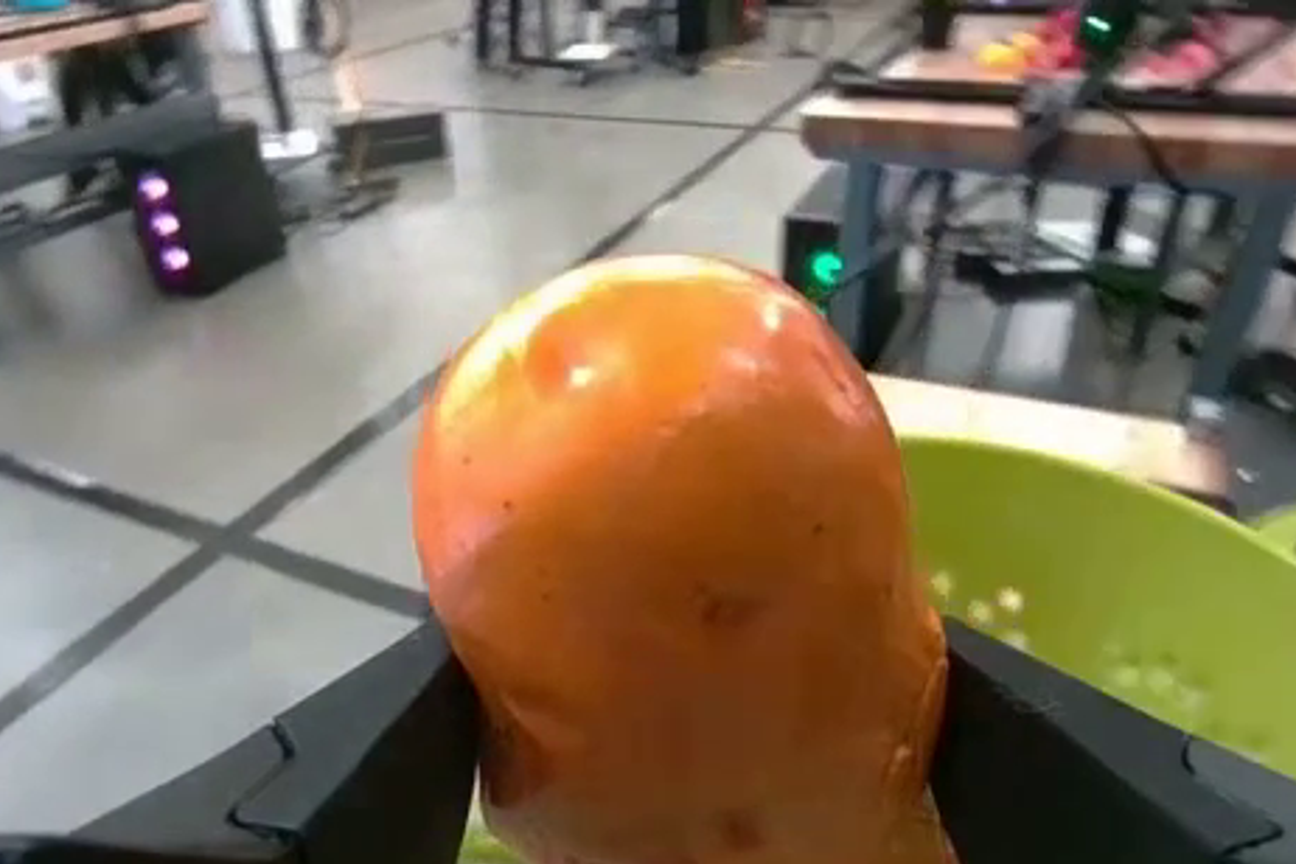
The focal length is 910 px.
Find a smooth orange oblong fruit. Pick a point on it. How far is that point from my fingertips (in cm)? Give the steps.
Where the fingertips would meet: pixel (699, 671), depth ≈ 11.0 cm
Smooth orange oblong fruit: pixel (680, 604), depth ≈ 8.1 cm
Forward = object depth - fingertip depth = 8.1 - 11.0 = -2.9 cm
Right of the fingertips ≈ -0.4 cm
Down from the fingertips ≈ -1.1 cm
Distance = sqrt(forward^2 + right^2 + down^2) = sqrt((-2.9)^2 + (-0.4)^2 + (-1.1)^2) = 3.1 cm
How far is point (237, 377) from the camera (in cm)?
287.8
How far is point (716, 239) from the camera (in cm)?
347.1
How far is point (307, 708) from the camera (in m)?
0.08
